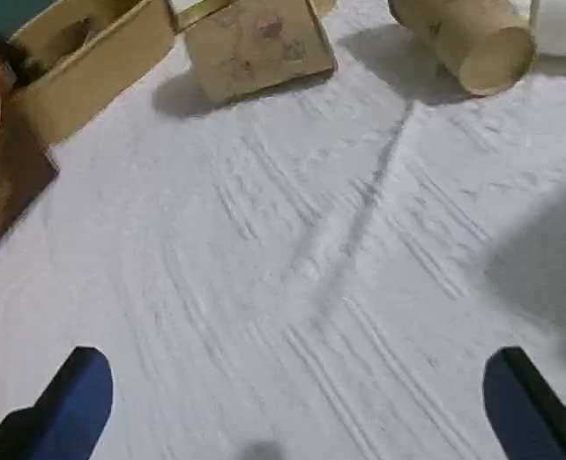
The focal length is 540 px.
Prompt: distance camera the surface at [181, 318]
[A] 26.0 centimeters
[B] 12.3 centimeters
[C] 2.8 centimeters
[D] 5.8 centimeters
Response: [A] 26.0 centimeters

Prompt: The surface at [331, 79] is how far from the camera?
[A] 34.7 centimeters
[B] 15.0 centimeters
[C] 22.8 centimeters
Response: [A] 34.7 centimeters

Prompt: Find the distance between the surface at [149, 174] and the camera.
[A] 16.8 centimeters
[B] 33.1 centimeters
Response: [B] 33.1 centimeters

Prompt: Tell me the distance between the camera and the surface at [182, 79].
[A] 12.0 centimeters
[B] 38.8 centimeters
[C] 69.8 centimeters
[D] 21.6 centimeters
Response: [B] 38.8 centimeters

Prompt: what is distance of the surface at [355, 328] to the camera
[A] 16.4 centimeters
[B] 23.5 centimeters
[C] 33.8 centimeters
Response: [B] 23.5 centimeters

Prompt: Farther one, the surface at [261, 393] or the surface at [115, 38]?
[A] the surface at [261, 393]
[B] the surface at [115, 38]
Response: [B] the surface at [115, 38]

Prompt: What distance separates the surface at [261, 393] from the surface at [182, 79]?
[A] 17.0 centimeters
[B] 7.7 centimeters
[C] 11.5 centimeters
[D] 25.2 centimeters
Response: [D] 25.2 centimeters

